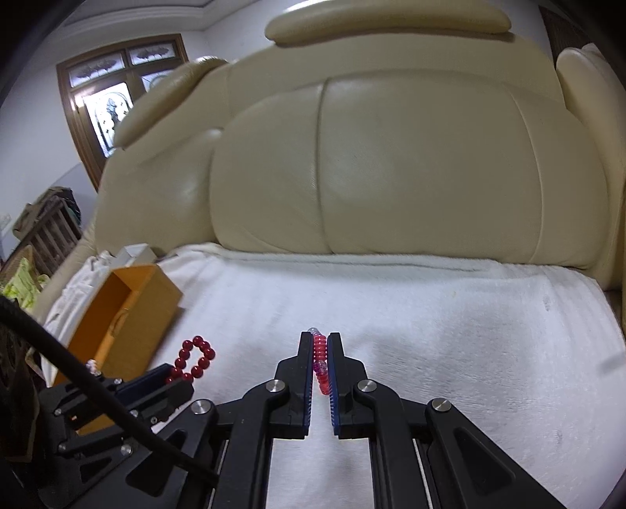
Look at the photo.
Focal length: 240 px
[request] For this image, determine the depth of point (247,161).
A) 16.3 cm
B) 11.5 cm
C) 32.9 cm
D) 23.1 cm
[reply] C)
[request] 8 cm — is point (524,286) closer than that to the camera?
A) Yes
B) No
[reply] B)
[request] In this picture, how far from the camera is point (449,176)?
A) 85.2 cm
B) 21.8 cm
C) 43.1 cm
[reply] B)
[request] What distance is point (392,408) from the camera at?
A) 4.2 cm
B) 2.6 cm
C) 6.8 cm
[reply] C)
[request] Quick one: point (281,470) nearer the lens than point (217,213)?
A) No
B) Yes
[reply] B)
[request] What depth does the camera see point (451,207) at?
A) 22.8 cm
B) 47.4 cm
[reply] A)
